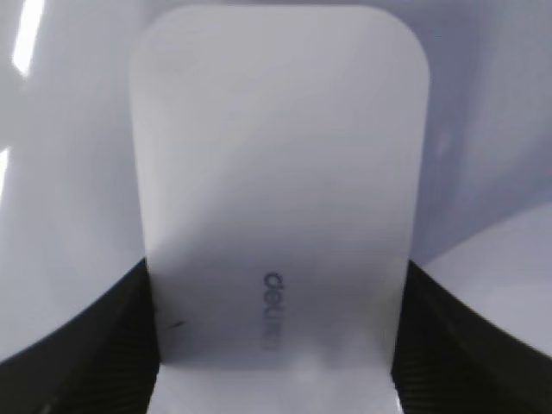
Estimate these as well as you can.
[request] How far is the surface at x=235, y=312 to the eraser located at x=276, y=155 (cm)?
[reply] I'd say 4.3 centimeters.
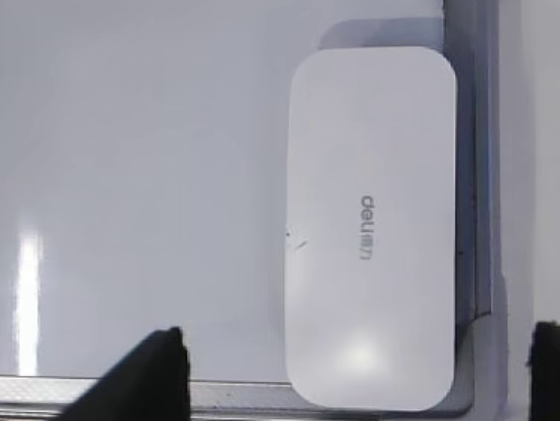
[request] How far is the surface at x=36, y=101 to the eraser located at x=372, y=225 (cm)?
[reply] I'd say 16.4 centimeters.
